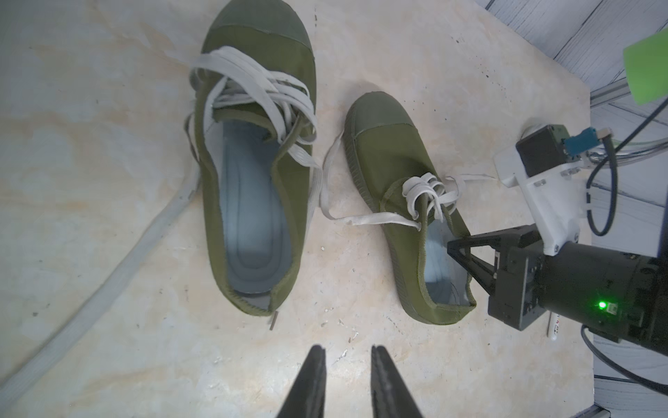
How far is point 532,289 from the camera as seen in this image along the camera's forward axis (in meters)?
0.178

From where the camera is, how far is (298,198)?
0.198 metres

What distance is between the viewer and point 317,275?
0.255 m

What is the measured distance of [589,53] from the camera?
19.65 inches

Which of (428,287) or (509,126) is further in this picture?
(509,126)

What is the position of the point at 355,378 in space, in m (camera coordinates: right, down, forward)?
(0.016, 0.168, 0.268)

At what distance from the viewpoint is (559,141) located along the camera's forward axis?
0.562 ft

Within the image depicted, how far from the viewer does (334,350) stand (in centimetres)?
25.9

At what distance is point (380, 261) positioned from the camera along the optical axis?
29.1cm

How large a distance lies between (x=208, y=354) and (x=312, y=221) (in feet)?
0.487

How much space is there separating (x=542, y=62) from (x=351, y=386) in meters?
0.669

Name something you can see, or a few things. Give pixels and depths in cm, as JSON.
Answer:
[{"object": "shoe", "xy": [390, 159], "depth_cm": 25.2}, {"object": "insole", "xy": [437, 269], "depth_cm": 26.2}]

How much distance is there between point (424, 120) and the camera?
33.4 cm

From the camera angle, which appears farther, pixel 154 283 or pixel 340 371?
pixel 340 371

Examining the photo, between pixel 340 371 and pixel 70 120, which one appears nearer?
pixel 70 120

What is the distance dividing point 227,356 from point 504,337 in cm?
42.1

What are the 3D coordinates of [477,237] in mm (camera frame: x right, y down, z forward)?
(130, 14, 223)

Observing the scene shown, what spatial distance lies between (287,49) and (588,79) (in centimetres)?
75.3
